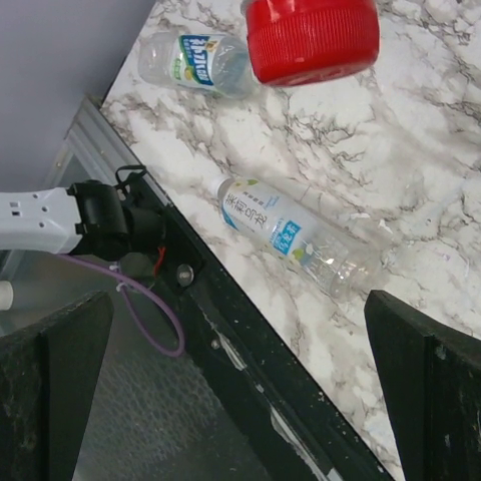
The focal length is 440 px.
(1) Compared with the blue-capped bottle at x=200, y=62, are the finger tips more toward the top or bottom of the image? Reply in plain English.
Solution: The finger tips are nearer the bottom of the image than the blue-capped bottle at x=200, y=62.
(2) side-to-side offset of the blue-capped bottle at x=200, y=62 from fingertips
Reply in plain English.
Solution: To line the gripper up with the blue-capped bottle at x=200, y=62, it needs to move 52 mm left.
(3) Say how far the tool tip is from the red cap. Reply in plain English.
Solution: The distance separating the red cap from the fingertips is 86 mm.
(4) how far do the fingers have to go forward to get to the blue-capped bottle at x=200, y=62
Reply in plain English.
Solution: In the pointing direction, the distance still to close between the jaws and the blue-capped bottle at x=200, y=62 is 400 mm.
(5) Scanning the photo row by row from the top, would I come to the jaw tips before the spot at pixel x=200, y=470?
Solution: Yes.
